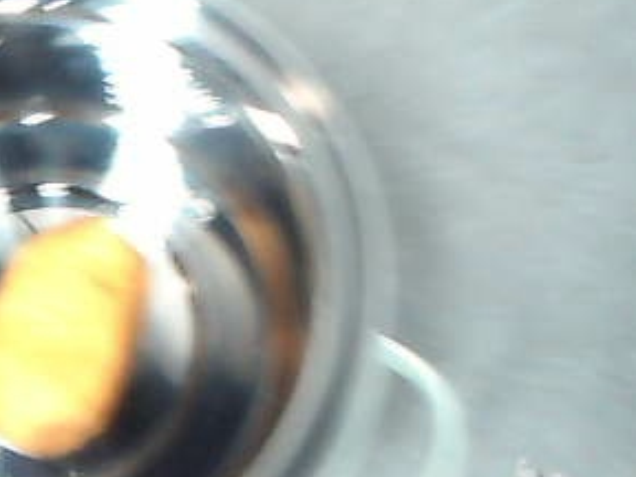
Please report the distance between the lens and the spot at (515, 261). (Unit: cm) Format: JSON
=> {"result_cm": 47.9}
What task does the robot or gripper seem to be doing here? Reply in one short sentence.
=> It seems to be putting a food-like item into a metal container or taking it out.
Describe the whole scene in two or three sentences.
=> A shiny, round metal container fills the left side of the view, with an orange object inside it and a curved handle at its lower right. The container rests on a plain grey surface. The picture is blurry, and bright light reflects off the metal.
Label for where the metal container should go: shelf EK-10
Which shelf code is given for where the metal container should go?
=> EK-10
At what distance from the camera does the spot near (65, 334) appear? (Unit: cm) Format: JSON
=> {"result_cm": 32.9}
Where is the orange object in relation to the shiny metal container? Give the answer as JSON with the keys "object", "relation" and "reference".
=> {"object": "orange object", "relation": "in", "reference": "shiny metal container"}
